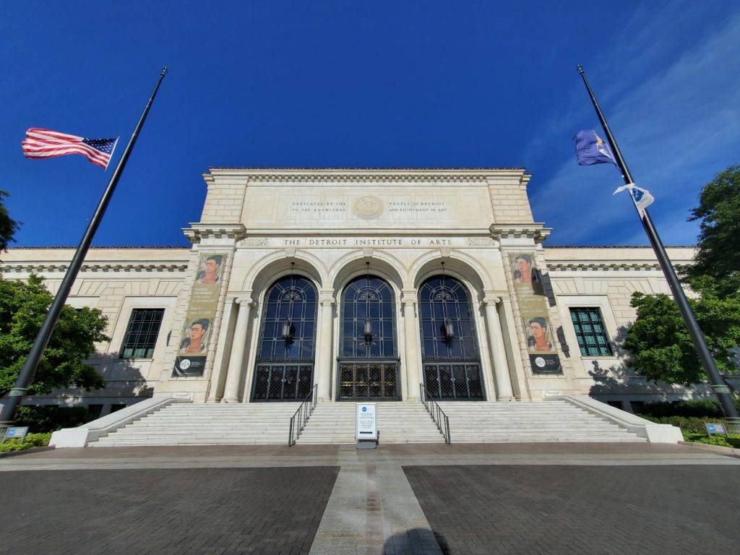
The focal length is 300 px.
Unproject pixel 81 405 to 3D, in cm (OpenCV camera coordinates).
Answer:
(-1833, 814, 1927)

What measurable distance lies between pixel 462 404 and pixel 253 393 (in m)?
11.8

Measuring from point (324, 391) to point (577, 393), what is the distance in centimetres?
1344

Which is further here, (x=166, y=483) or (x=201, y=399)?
(x=201, y=399)

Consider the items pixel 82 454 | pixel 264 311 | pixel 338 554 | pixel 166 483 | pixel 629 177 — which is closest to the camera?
pixel 338 554

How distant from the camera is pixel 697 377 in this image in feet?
50.7

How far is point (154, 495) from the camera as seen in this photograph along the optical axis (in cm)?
515

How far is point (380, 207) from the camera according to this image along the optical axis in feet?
71.7

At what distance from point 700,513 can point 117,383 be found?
26422 mm

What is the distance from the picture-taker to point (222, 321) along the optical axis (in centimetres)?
1781

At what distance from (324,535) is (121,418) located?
500 inches

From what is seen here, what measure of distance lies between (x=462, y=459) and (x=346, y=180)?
1964 centimetres

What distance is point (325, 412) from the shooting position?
45.0 ft

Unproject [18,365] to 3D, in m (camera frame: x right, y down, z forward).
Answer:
(-15.20, 3.80, 13.12)

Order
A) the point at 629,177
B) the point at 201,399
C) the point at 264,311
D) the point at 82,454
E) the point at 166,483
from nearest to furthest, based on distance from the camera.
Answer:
the point at 166,483
the point at 82,454
the point at 629,177
the point at 201,399
the point at 264,311

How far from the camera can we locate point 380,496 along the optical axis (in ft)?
16.2

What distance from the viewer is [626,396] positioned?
1973cm

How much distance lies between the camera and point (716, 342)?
15.4 meters

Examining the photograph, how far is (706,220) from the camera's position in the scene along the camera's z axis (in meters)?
17.6

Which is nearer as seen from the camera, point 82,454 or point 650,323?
point 82,454

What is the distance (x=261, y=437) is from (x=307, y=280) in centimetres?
1141

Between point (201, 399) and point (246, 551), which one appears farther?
point (201, 399)

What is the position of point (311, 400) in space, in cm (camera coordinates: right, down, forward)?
(-322, 682, 1680)
